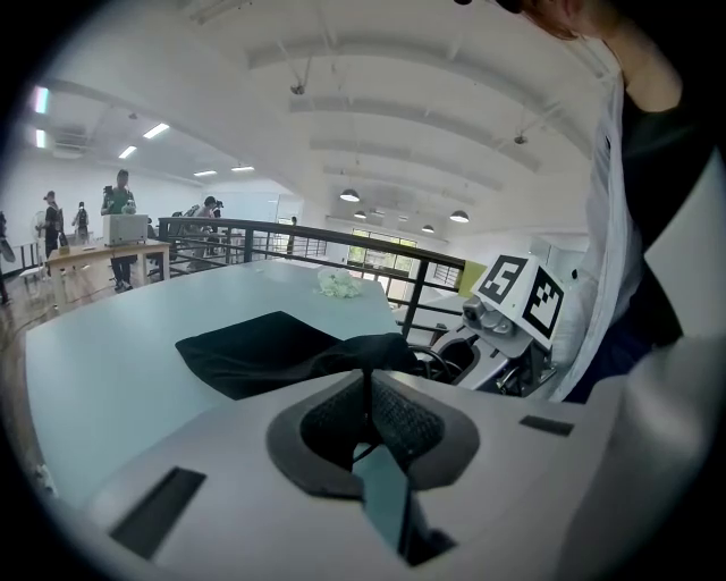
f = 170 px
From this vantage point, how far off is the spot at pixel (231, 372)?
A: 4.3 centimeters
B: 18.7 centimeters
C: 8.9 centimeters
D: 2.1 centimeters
B
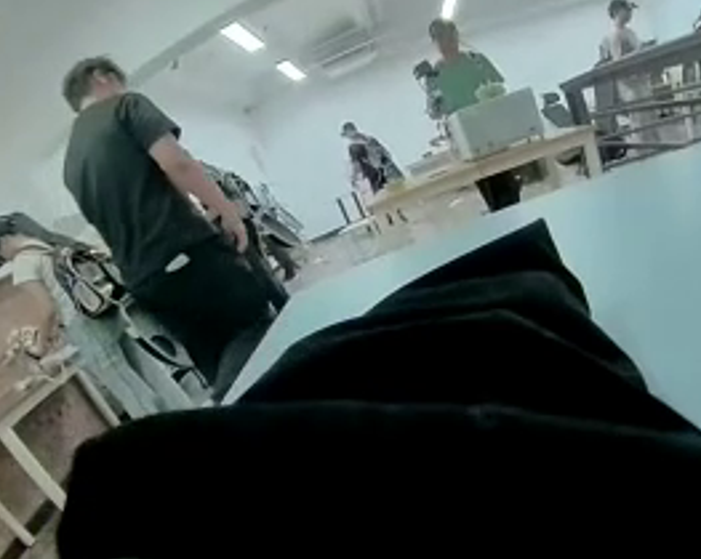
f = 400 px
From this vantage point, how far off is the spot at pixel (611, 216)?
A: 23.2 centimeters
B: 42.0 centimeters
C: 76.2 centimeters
B
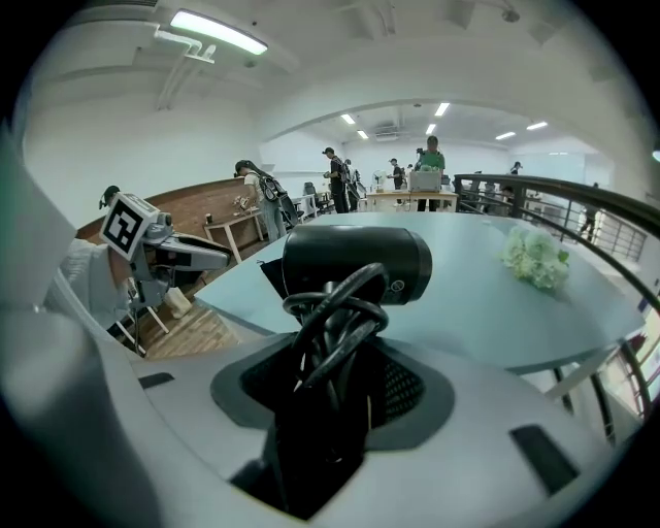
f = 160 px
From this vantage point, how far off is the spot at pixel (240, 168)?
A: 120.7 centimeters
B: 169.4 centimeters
B
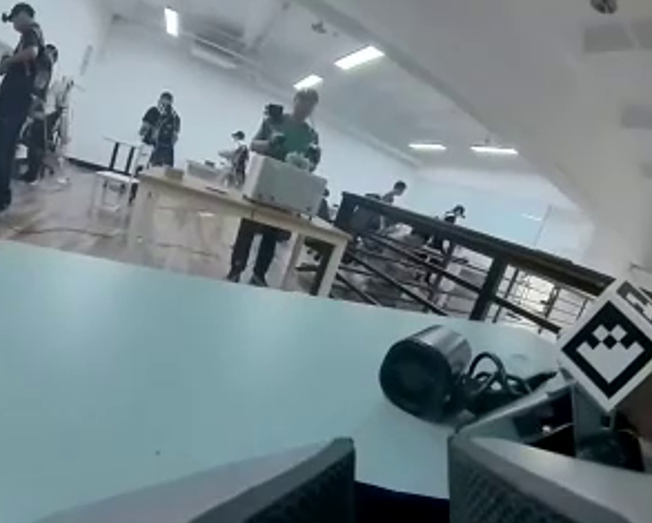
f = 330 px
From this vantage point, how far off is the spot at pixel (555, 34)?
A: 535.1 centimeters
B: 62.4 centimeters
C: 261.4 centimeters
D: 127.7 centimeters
C
